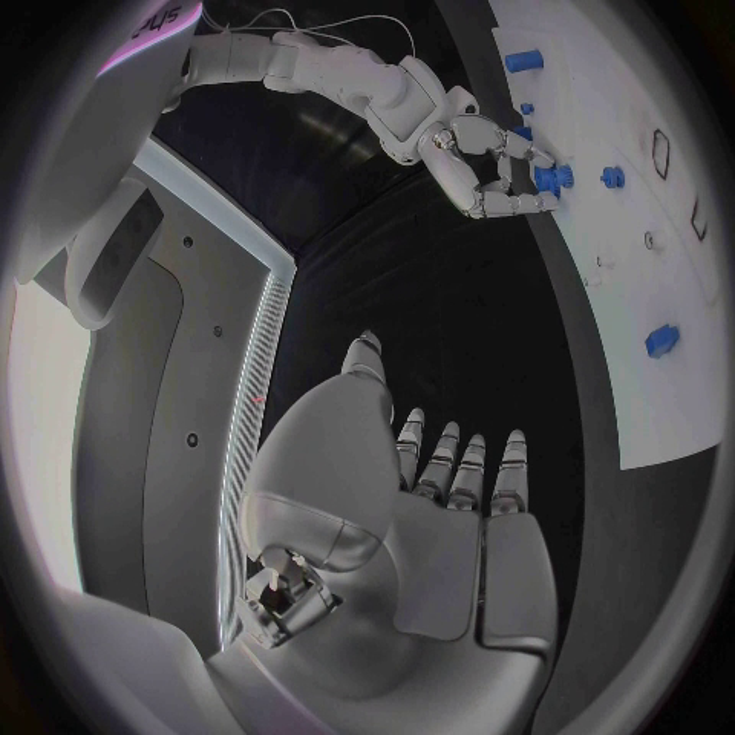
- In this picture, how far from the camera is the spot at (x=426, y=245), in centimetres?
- 68.4 centimetres
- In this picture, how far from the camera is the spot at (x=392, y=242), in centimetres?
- 81.6 centimetres
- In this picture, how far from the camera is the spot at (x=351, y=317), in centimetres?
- 85.5 centimetres
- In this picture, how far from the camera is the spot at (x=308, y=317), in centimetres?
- 111.3 centimetres
